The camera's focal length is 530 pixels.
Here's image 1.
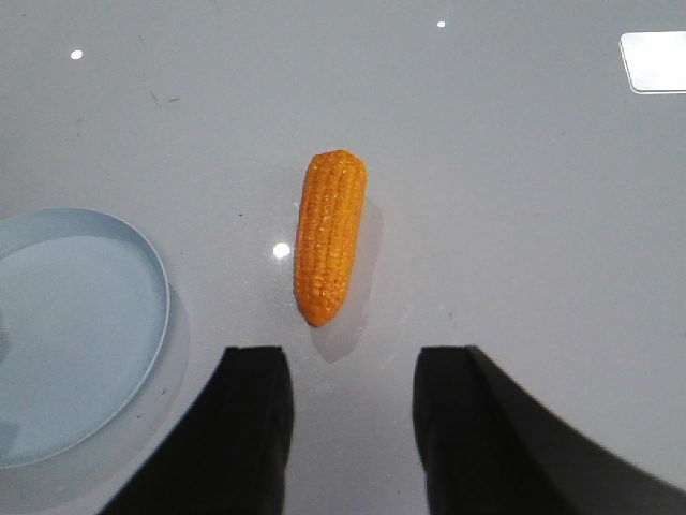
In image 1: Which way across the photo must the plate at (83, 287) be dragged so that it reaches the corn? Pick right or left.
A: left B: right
B
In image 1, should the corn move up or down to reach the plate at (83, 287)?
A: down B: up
A
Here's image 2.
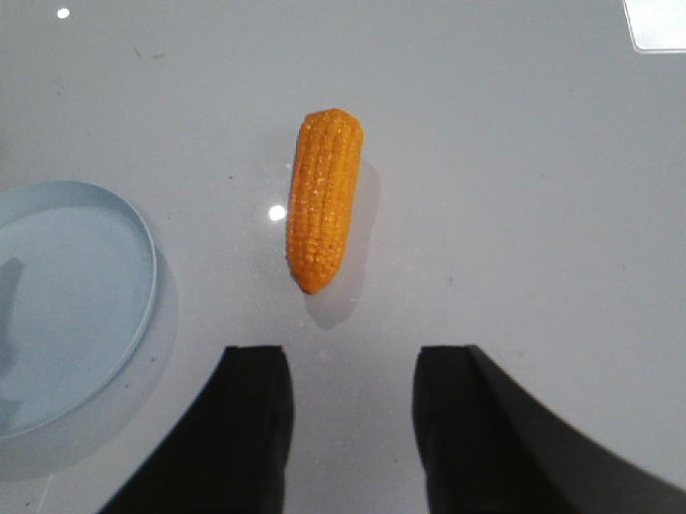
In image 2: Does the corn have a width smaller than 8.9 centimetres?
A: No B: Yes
B
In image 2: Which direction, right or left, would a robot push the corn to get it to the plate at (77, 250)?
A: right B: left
B
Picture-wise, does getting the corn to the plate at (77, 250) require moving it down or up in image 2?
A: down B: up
A
